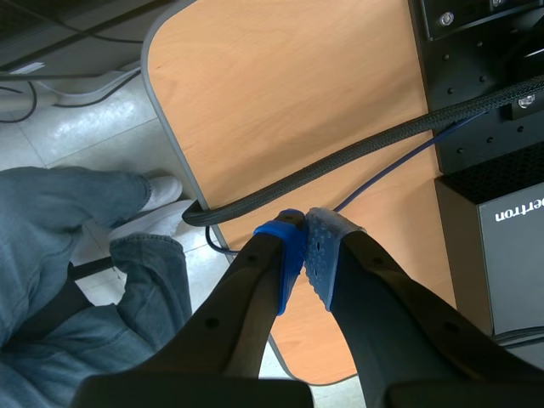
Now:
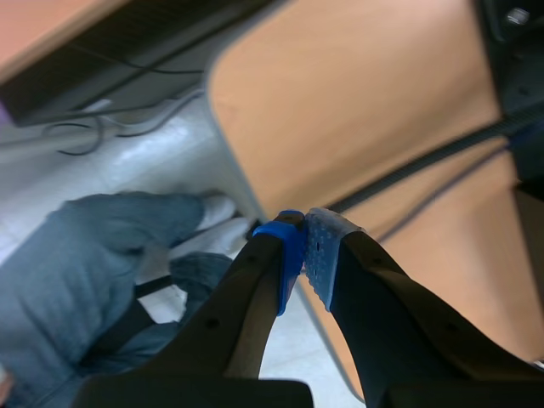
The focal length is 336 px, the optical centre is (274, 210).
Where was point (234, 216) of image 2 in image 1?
[180, 197]
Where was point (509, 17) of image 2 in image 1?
[440, 18]
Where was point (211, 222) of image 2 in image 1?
[156, 203]
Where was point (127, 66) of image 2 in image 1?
[61, 27]
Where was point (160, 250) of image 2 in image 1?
[100, 230]
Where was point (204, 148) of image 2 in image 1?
[152, 125]
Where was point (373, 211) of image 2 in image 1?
[310, 196]
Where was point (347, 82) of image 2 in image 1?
[289, 66]
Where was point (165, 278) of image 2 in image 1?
[105, 259]
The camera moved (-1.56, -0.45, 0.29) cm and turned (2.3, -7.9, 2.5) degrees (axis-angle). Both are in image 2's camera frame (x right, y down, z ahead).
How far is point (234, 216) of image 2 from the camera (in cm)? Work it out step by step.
Same point in image 1: (180, 197)
Lens distortion: small
Corrected for the turn = (180, 197) rotated by (-2.3, 7.9, -2.5) degrees = (228, 214)
Disparity in x = 228 - 234 = -6 px, too small to triangulate
Estimated depth ≈ 112.6 cm
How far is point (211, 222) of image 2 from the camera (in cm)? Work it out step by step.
Same point in image 1: (156, 203)
Lens distortion: small
Corrected for the turn = (156, 203) rotated by (-2.3, 7.9, -2.5) degrees = (206, 220)
Disparity in x = 206 - 211 = -5 px, too small to triangulate
Estimated depth ≈ 105.3 cm
